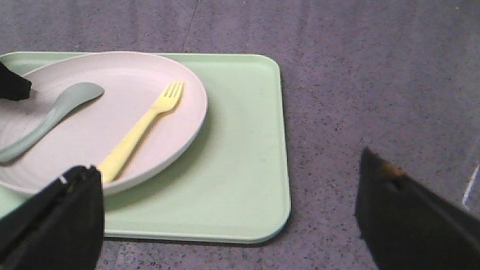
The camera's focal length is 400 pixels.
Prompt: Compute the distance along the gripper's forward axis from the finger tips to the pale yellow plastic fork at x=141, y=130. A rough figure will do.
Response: That'd be 0.27 m.

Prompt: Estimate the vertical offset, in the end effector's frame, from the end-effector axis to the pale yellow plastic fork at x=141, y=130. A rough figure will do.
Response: Move 0.12 m down.

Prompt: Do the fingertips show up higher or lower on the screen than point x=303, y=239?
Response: In the image, the fingertips appear higher than point x=303, y=239.

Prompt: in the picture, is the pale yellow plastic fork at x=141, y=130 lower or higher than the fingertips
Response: The pale yellow plastic fork at x=141, y=130 is higher in the picture.

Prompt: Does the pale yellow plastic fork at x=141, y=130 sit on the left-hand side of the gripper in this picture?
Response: yes

